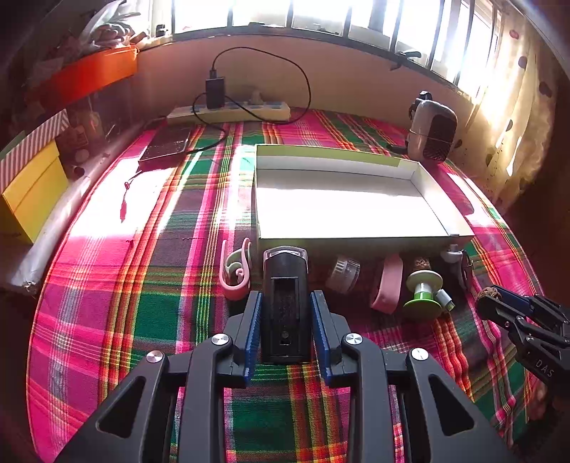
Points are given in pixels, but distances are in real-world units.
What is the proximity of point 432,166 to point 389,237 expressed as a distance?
344 mm

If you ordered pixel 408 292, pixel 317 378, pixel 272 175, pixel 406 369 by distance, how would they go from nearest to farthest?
pixel 406 369, pixel 317 378, pixel 408 292, pixel 272 175

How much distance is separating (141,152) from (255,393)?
378mm

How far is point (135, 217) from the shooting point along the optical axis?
199 millimetres

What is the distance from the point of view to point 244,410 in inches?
4.16

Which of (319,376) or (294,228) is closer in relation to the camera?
(319,376)

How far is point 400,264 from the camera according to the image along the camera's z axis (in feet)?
0.53

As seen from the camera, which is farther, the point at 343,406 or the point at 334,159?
the point at 334,159

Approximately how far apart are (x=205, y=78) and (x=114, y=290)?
0.50 m

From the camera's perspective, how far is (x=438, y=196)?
24.4 centimetres

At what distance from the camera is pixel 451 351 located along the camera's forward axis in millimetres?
133

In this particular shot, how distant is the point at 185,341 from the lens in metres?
0.13

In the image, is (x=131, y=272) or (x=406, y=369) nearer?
(x=406, y=369)

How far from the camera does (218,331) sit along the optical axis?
13.9cm

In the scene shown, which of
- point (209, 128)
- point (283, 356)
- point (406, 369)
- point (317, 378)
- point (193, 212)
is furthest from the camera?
point (209, 128)

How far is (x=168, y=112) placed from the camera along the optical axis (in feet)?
1.43

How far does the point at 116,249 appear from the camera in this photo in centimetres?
17.0

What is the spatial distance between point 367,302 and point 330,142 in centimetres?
29.2

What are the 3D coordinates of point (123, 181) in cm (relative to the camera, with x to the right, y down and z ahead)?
(-22.7, -8.4, 23.8)

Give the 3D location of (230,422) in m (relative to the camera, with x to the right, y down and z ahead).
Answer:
(-0.034, 0.112, 0.099)

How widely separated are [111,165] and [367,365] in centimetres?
41.8

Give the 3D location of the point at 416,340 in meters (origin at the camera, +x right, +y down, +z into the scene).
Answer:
(0.108, 0.081, 0.143)

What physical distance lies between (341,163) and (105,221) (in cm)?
30.4
